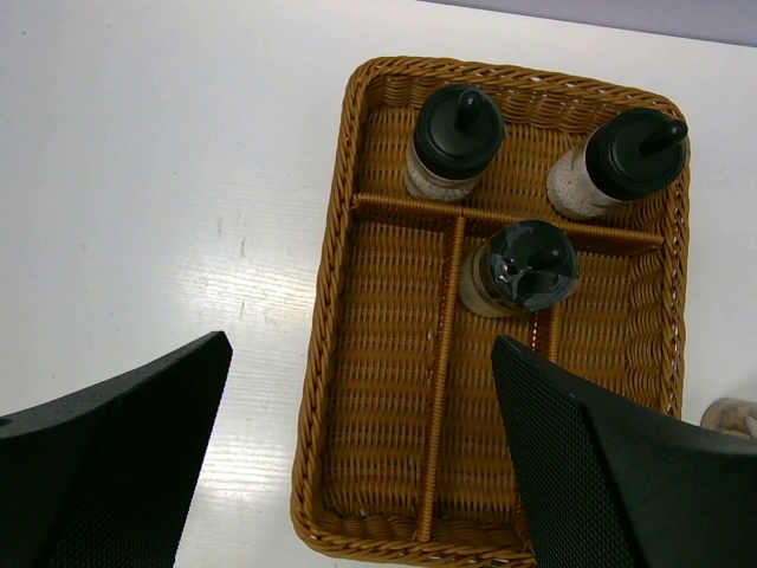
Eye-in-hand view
Q: I'm curious how wide the squat whitish condiment bottle located at 632,156 is. Report lengths in mm. No need to be exact. Tell me briefly.
A: The breadth of the squat whitish condiment bottle located at 632,156 is about 58 millimetres.
Q: What's the range from the camera to the cap located at 458,135? Report lengths in mm. No need to be exact. Tell me briefly.
A: The camera sees the cap located at 458,135 at a depth of 315 millimetres.
Q: is the cap located at 458,135 thinner than 30 millimetres across
Answer yes or no.
A: no
